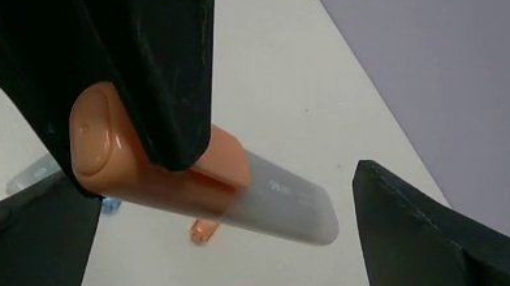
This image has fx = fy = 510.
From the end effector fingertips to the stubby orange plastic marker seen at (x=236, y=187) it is 20 mm.
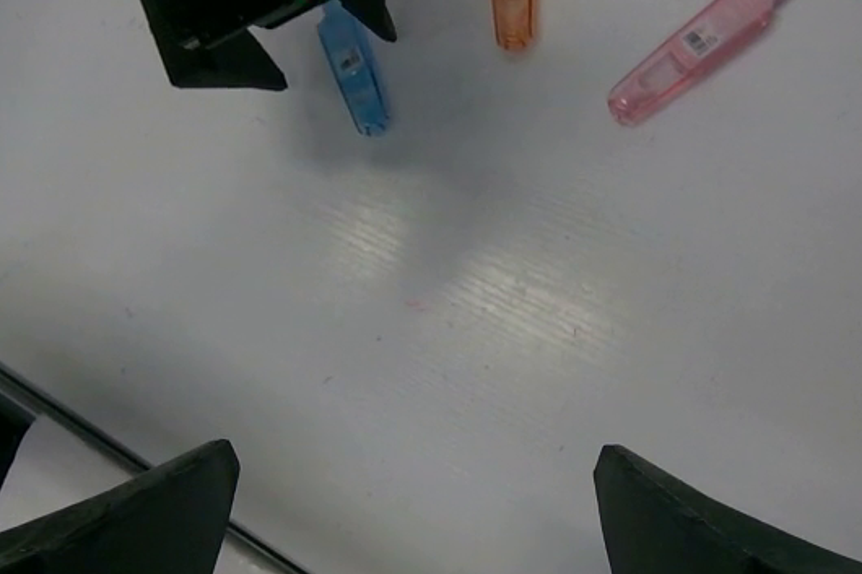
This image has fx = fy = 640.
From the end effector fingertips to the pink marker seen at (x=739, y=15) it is 296 mm.
